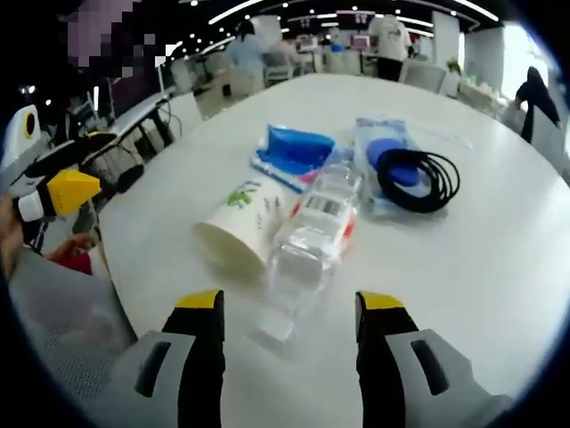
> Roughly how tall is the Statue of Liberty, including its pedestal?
About 93 metres.
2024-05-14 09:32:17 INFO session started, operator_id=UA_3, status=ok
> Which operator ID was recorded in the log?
UA_3
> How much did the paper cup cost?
I can't tell its price from the photo.
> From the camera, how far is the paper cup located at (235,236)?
127 millimetres
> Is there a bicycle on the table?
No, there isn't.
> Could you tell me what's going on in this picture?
A gripper with yellow-tipped fingers faces a white table holding a few everyday items, with people and office furniture in the background.
